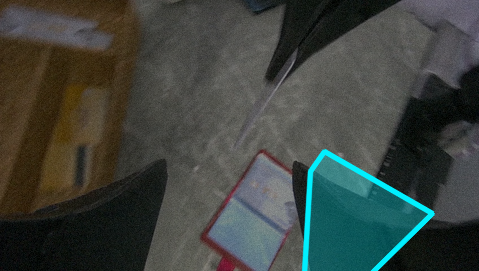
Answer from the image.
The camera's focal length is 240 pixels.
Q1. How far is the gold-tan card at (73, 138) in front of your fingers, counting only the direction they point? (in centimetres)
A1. About 11.8cm.

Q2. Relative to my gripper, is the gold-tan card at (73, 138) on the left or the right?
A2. Left.

